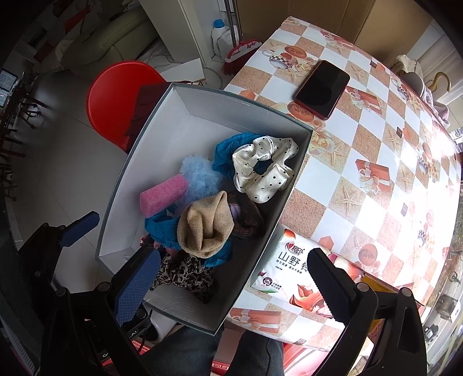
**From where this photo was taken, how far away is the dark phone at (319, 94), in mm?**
Approximately 271 mm.

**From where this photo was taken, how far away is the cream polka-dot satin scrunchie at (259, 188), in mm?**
Approximately 193 mm.

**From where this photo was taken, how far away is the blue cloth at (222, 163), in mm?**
Approximately 243 mm.

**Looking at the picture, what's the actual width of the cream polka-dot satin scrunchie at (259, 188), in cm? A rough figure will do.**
Best guess: 7 cm.

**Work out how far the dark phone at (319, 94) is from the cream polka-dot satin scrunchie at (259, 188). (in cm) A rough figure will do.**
About 24 cm apart.

